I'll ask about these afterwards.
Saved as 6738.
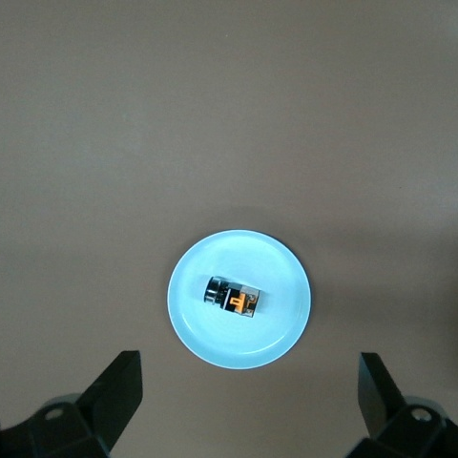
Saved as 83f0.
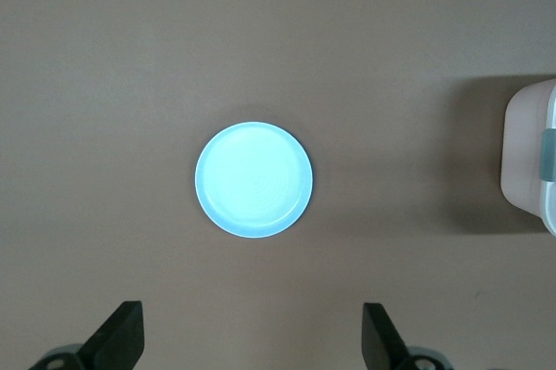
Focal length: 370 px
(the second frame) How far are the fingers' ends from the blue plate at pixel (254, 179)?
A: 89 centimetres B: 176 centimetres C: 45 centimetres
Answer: C: 45 centimetres
